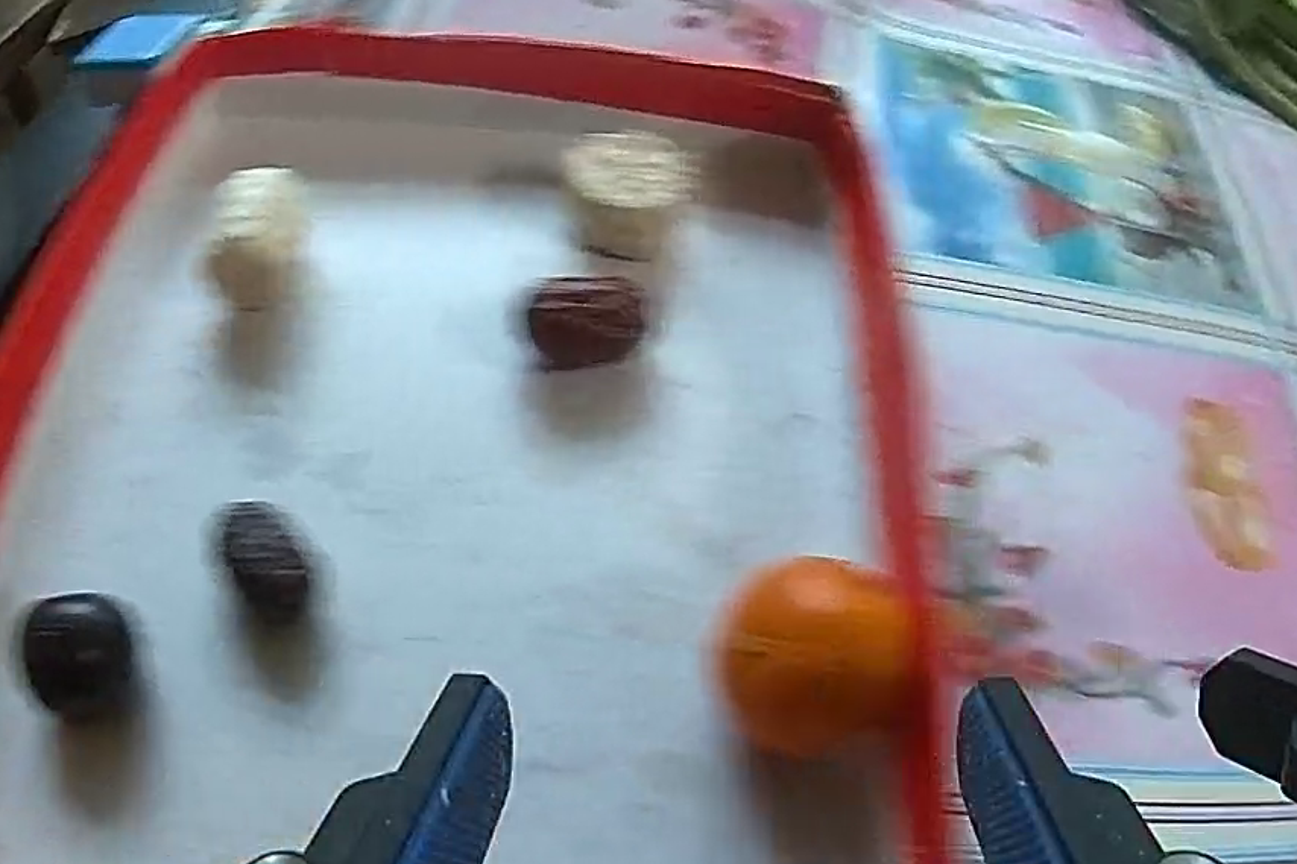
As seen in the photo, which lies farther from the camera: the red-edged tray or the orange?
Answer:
The red-edged tray
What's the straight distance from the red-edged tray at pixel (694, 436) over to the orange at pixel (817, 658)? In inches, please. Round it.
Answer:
3 inches
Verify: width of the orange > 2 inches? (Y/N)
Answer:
N
